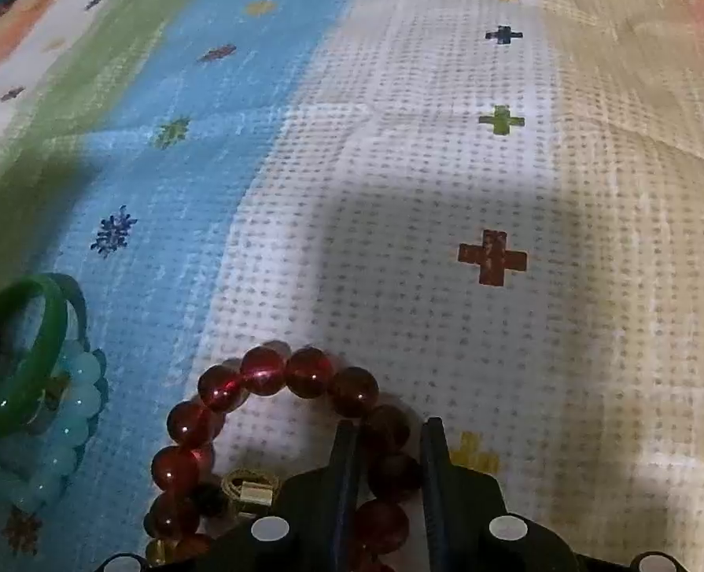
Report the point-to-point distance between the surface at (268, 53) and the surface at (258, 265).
Roughly 12.8 cm.
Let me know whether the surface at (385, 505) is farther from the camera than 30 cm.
No.
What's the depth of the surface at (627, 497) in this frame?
Roughly 9.9 cm.
